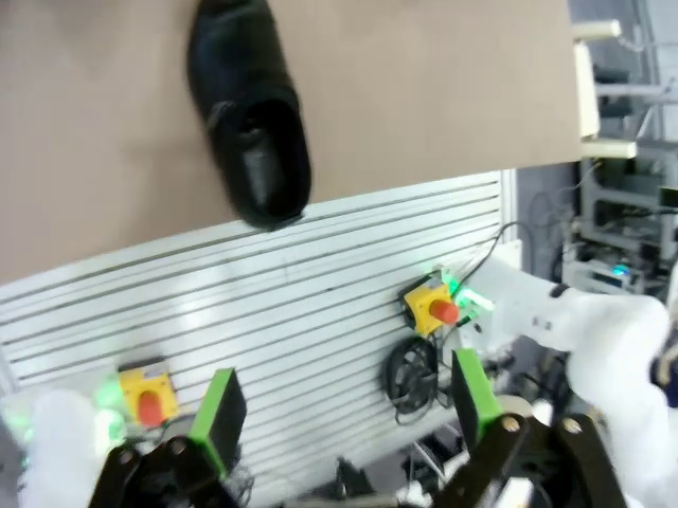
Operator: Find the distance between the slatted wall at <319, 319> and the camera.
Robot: About 63.5 centimetres
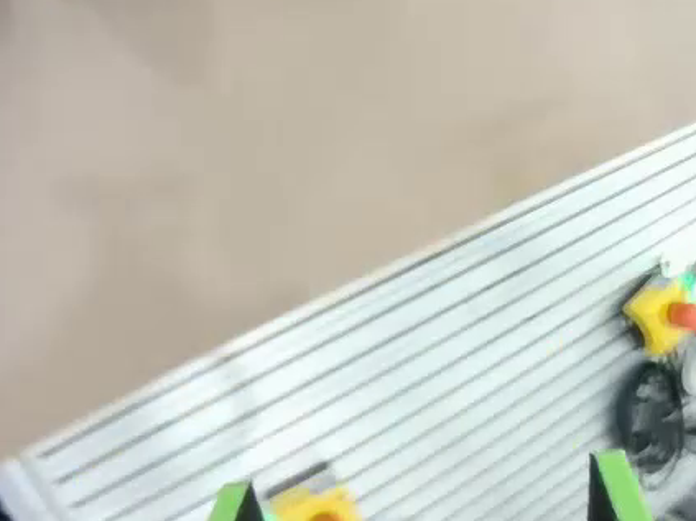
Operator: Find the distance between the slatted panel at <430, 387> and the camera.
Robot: About 63.8 centimetres
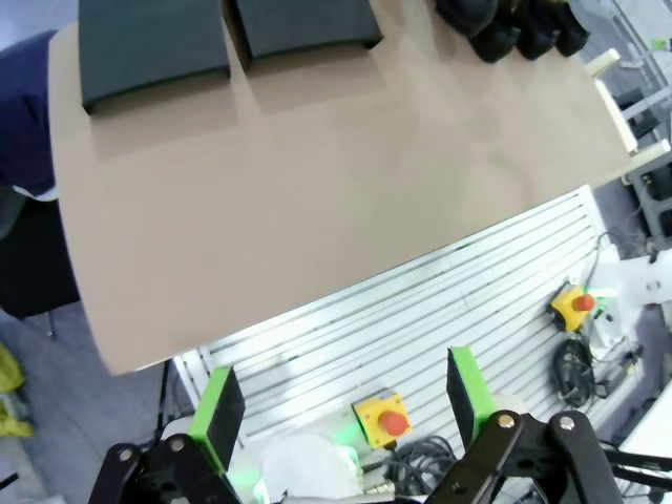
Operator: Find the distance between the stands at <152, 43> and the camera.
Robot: About 42.3 centimetres
